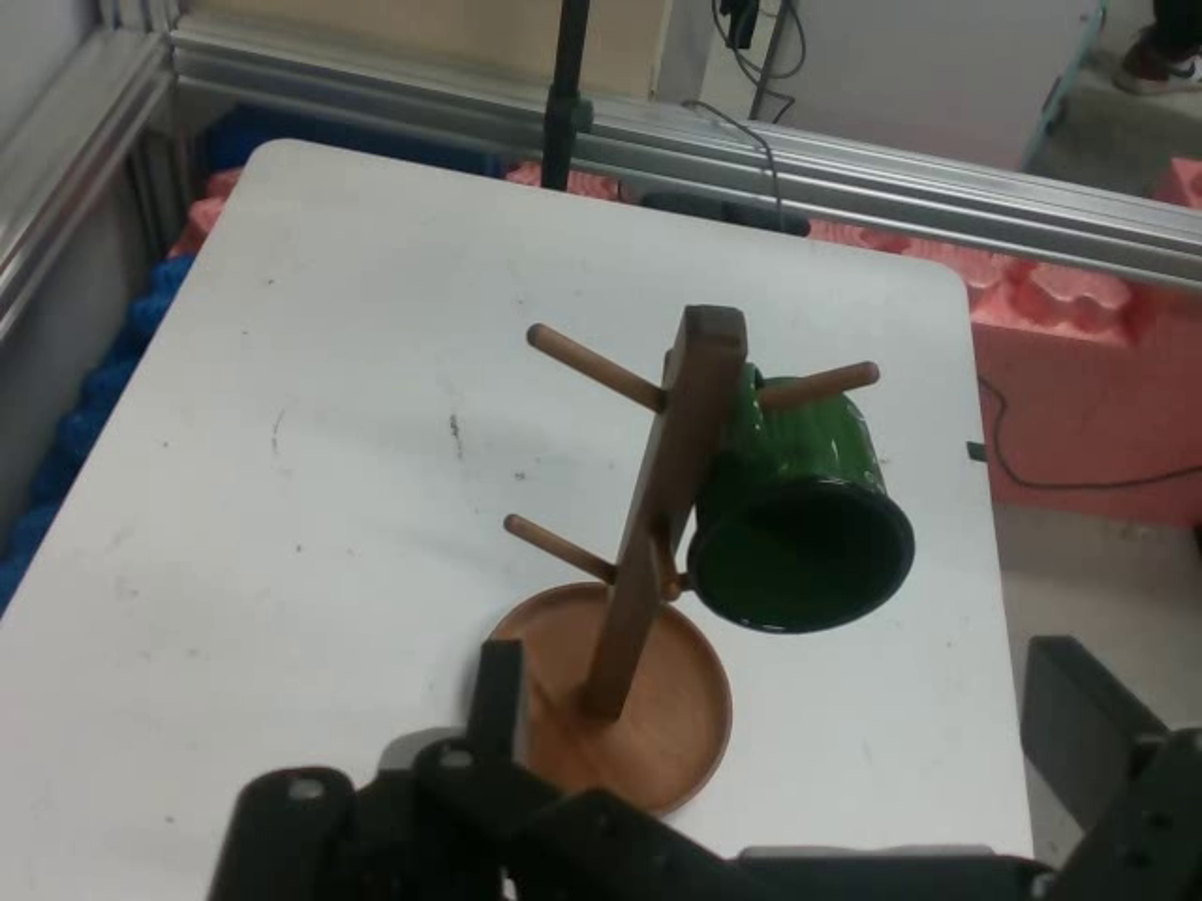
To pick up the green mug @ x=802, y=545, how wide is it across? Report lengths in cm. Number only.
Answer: 8.7
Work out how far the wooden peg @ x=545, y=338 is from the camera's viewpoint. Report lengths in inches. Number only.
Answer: 16.3
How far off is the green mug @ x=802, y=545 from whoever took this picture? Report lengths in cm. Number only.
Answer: 50.5
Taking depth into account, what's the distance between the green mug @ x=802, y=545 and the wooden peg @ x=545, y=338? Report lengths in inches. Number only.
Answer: 6.5
